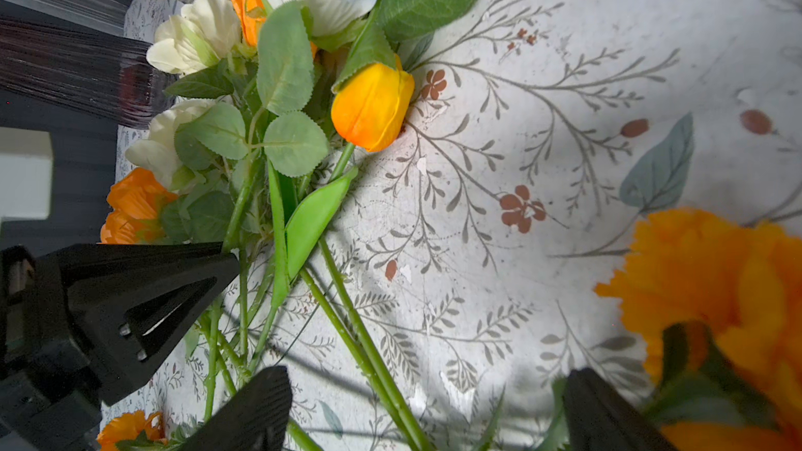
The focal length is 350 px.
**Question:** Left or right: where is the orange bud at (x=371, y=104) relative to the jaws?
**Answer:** Left

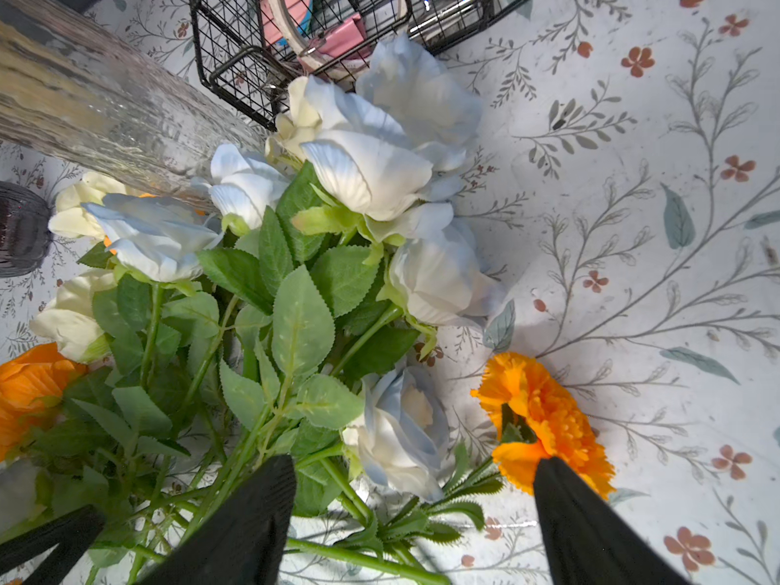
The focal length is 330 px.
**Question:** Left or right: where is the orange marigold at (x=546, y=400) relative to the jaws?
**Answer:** Right

